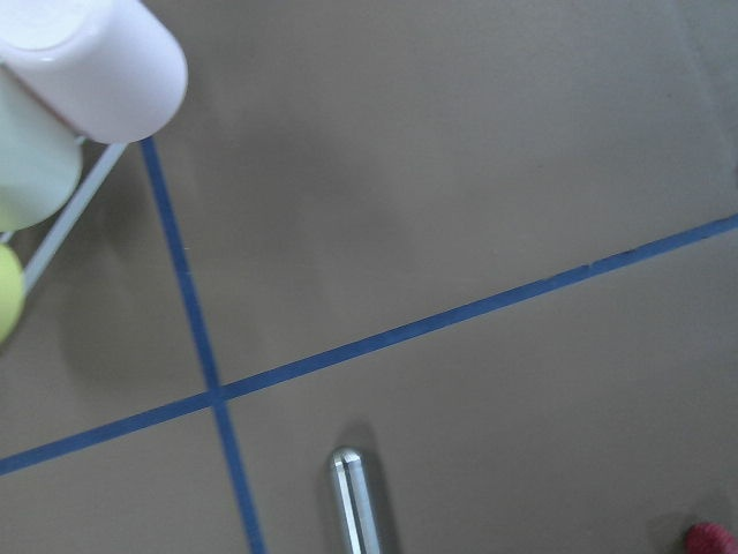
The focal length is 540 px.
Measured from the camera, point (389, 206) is 376 millimeters away.
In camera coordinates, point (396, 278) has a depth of 369 millimeters.
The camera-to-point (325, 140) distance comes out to 381 millimeters.
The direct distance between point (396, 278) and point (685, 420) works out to 218 millimeters.
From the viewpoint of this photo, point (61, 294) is 359 millimeters away.
